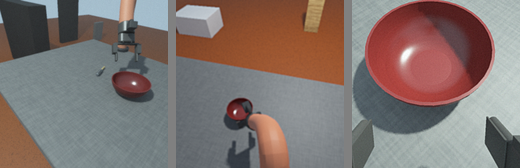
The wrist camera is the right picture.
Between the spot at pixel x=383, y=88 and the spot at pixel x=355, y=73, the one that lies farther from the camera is the spot at pixel x=355, y=73.
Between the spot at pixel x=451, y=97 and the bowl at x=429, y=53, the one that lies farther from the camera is the bowl at x=429, y=53.
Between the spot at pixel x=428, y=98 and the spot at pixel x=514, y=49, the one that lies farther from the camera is the spot at pixel x=514, y=49.
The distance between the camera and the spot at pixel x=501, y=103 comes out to 21 cm.
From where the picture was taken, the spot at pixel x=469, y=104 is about 21 cm away.
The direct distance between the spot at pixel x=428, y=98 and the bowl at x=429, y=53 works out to 7 cm.
